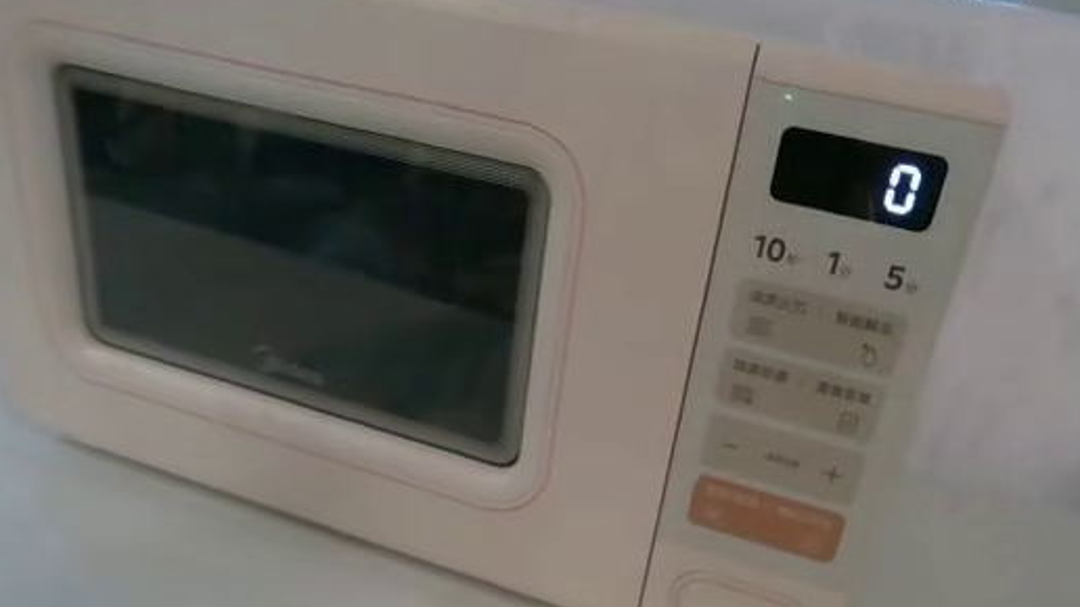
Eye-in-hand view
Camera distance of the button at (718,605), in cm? 33.7 cm
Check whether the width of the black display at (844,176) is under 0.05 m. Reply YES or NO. YES
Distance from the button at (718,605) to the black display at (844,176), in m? 0.174 m
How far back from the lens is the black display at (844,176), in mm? 262 mm
